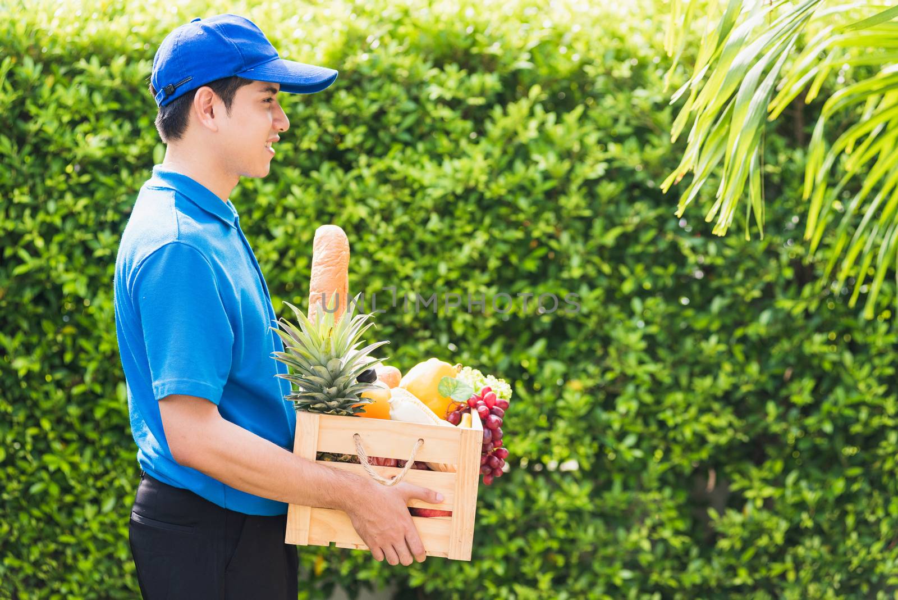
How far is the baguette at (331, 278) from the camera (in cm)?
535.8
